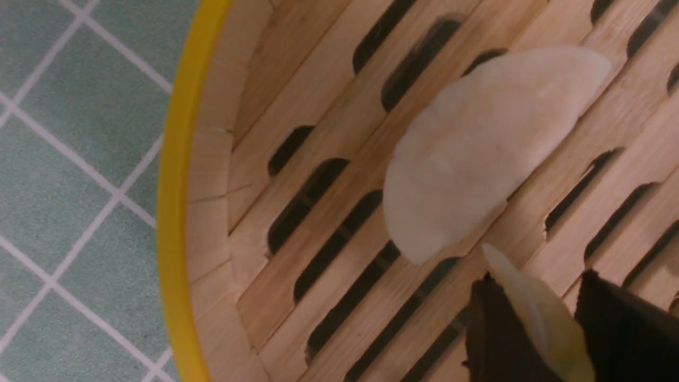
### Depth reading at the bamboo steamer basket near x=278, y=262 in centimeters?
14.3

